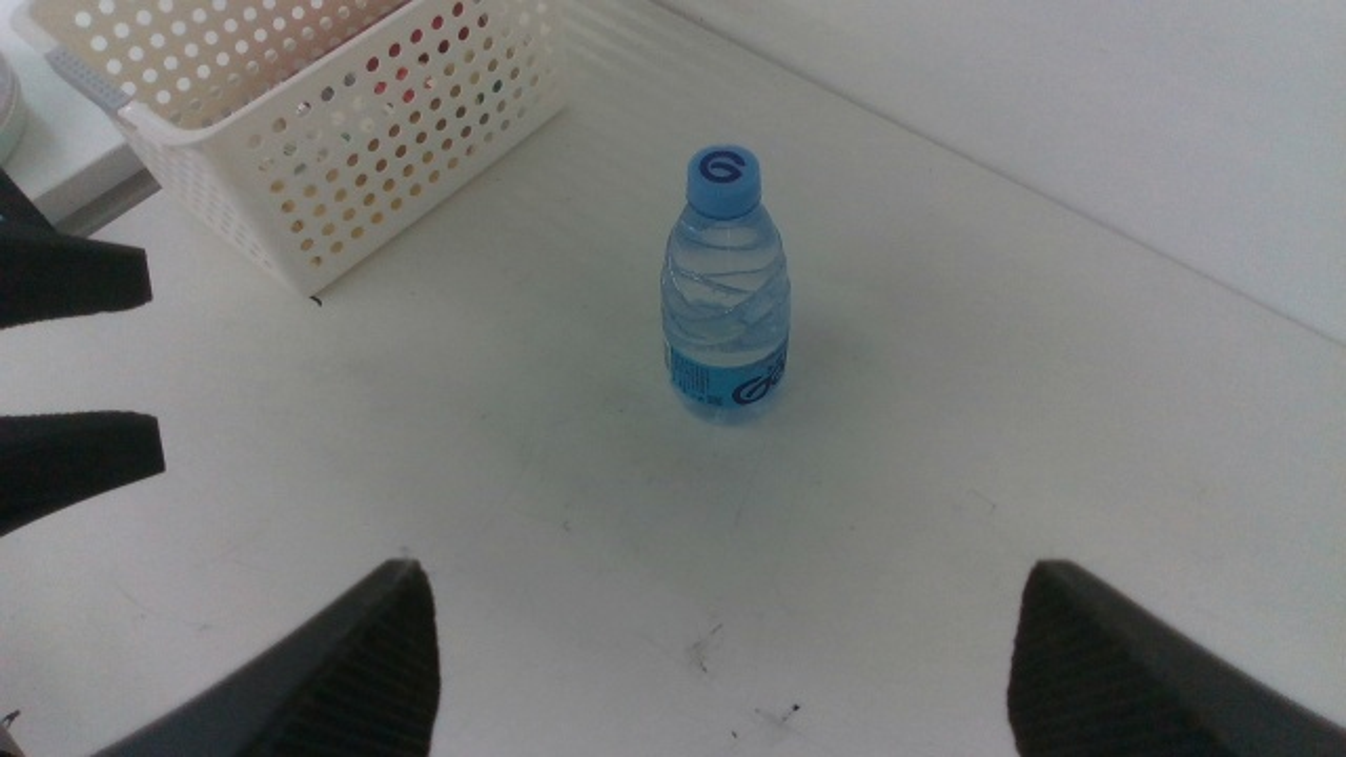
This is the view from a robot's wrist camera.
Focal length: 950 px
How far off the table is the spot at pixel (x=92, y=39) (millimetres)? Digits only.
120
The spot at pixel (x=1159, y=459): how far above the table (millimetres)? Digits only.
0
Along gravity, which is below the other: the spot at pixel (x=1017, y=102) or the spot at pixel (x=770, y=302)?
spot at pixel (x=1017, y=102)
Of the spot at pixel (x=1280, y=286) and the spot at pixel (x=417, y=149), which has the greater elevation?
spot at pixel (x=417, y=149)
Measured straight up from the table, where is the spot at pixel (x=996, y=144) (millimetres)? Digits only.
19
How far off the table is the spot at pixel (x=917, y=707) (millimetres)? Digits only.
0
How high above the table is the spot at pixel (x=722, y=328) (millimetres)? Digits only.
88
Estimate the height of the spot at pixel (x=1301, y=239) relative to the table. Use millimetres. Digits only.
56
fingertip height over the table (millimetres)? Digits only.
344
